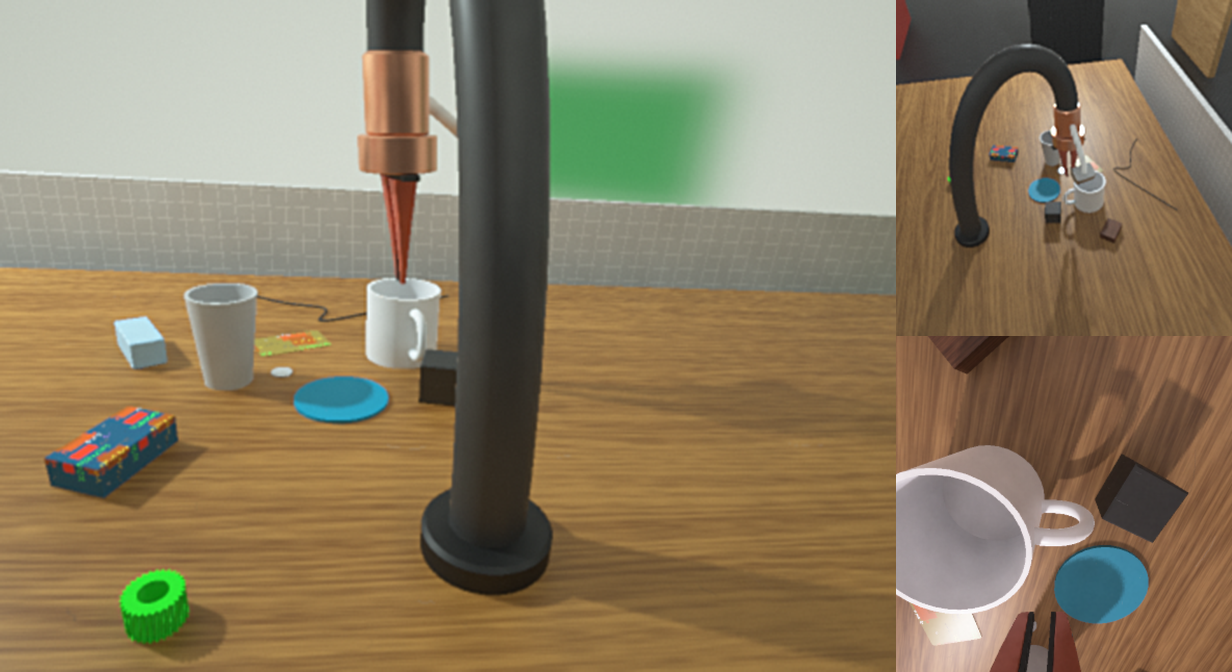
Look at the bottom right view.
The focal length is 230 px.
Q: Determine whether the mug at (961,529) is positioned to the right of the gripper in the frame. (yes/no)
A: No.
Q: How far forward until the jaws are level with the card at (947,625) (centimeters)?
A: About 9.8 centimeters.
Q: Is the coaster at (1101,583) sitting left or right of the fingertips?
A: Right.
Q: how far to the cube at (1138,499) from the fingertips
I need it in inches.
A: About 3.6 inches.
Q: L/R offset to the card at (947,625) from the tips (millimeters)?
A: Left by 115 millimeters.
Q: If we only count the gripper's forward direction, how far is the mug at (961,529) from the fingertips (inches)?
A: About 3.9 inches.
